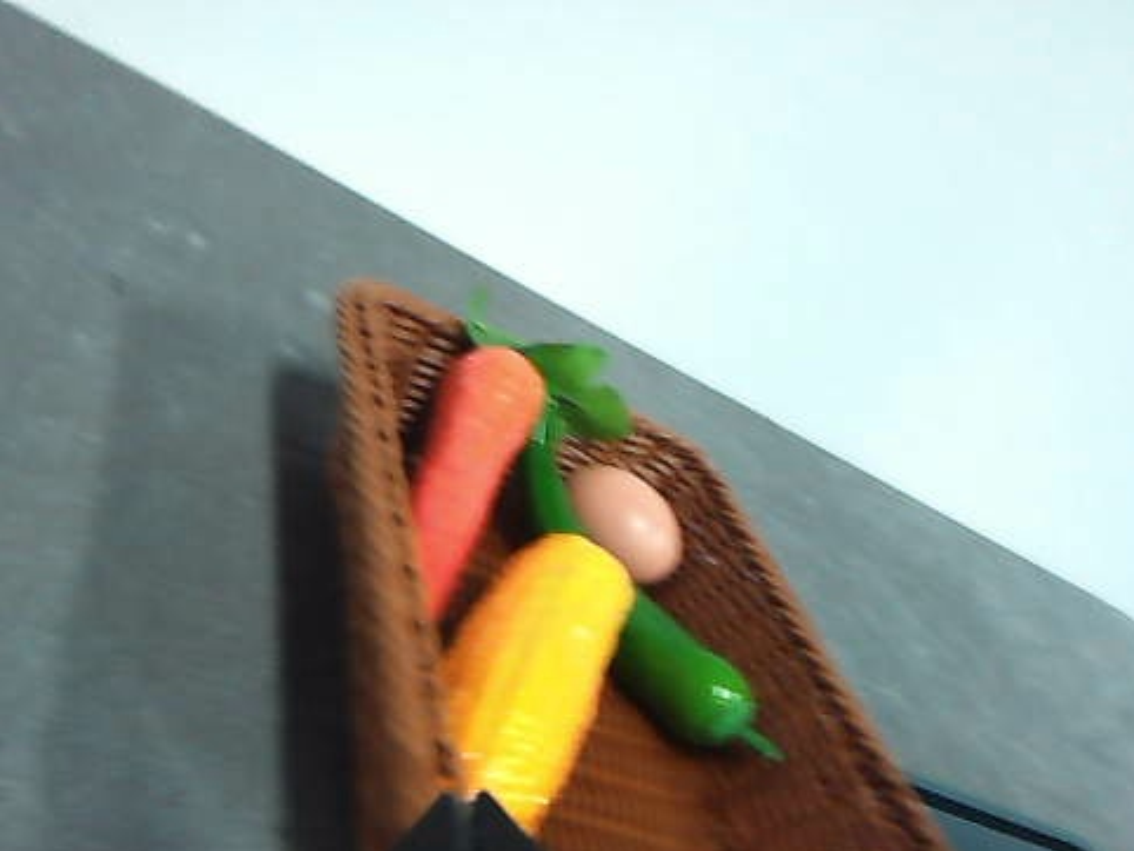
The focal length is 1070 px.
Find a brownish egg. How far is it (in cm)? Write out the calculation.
Pixel: (626, 520)
Edges: (580, 470), (676, 566)
Size in the image = sqrt((676 - 580)**2 + (566 - 470)**2) = 136 px
Physical size ~ 5.7 cm
Distance = focal length * physical size / size in the image = 1070 * 5.7 / 136 = 44.8 cm
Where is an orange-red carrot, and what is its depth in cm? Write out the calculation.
Pixel: (476, 461)
Edges: (422, 460), (496, 496)
Size in the image = sqrt((496 - 422)**2 + (496 - 460)**2) = 82 px
Physical size ~ 2.9 cm
Distance = focal length * physical size / size in the image = 1070 * 2.9 / 82 = 37.8 cm
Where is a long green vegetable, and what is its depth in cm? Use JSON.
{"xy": [681, 680], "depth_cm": 37.2}
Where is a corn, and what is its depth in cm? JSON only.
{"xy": [535, 671], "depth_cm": 29.1}
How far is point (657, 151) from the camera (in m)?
0.724
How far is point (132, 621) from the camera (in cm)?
29.7
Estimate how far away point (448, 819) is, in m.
0.112
